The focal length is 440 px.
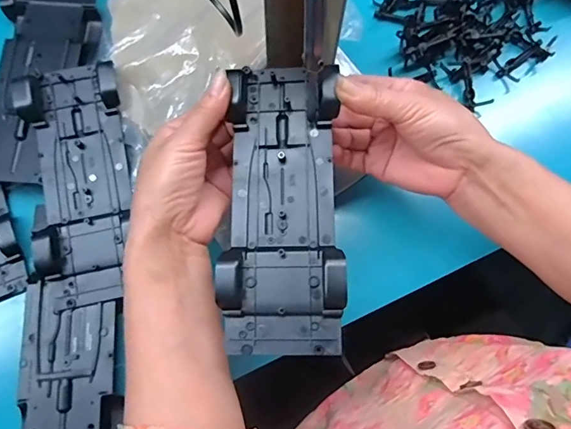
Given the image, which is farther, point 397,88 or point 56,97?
point 56,97

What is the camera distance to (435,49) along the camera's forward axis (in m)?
0.411

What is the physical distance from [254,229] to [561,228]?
20.6 centimetres

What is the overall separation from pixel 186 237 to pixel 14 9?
29.6cm

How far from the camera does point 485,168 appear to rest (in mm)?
292

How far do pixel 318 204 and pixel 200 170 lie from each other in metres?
0.080

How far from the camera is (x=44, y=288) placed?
332mm

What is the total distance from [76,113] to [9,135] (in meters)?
0.059

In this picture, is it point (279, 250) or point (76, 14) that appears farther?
point (76, 14)

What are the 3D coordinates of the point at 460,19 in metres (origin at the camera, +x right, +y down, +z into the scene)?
(0.163, -0.182, 0.407)

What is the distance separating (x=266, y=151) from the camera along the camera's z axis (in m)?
0.300

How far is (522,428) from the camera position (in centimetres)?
23.6

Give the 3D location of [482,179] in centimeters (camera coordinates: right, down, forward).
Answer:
(13.3, -2.3, 29.6)

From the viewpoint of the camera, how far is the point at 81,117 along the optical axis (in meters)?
0.358

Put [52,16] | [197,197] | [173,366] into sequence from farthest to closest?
1. [52,16]
2. [197,197]
3. [173,366]

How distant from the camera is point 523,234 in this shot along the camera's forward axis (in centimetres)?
30.5

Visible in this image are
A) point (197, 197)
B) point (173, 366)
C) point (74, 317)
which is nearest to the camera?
point (173, 366)

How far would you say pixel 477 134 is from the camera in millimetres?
289

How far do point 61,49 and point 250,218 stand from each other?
238 millimetres

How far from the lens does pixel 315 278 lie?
274 mm

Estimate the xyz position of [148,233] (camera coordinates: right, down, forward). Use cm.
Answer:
(-8.5, 1.2, 26.9)

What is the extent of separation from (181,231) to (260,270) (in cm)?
5.7
